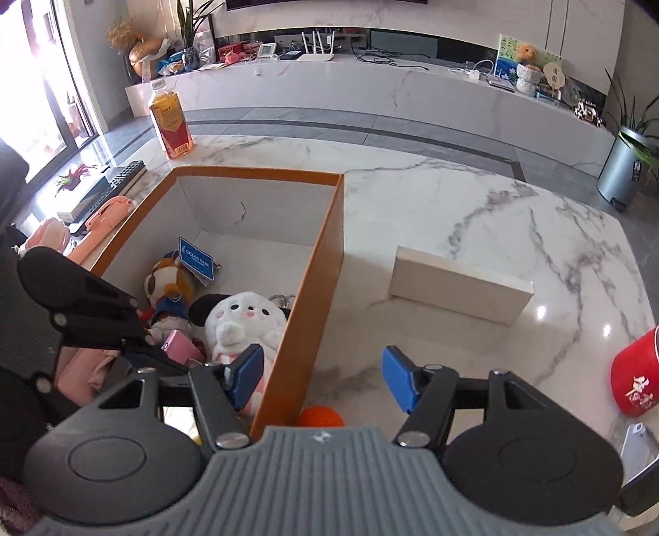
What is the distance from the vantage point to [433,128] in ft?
4.738

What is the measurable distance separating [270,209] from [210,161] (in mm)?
296

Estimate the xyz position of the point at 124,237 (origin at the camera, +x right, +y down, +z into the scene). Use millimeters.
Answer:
(-212, -40, 272)

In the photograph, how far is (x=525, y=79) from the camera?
111.8 centimetres

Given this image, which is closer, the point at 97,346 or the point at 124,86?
the point at 97,346

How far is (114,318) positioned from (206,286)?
20.4cm

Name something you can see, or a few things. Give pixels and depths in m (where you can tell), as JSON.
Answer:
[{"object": "juice bottle", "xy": [169, 123], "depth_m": 0.507}, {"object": "box wall", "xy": [317, 288]}, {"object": "white plush", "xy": [243, 325], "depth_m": 0.243}, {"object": "small orange ball", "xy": [321, 417], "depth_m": 0.226}, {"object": "tagged plush", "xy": [169, 284], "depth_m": 0.283}, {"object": "flat white box", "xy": [459, 290], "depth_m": 0.292}]

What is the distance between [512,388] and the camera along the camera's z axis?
2.94 inches

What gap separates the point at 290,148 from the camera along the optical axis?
21.68 inches

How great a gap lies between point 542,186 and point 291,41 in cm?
162.2

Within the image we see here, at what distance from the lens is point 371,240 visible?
39.2 cm

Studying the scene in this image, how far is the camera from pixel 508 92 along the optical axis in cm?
115.0

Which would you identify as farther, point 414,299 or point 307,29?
point 307,29

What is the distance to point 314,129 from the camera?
1.445 metres

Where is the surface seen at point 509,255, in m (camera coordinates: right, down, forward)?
(0.249, -0.027, 0.366)

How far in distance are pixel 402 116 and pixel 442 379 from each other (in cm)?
170.3

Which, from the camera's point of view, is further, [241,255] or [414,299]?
[241,255]

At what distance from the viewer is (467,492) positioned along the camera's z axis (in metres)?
0.039
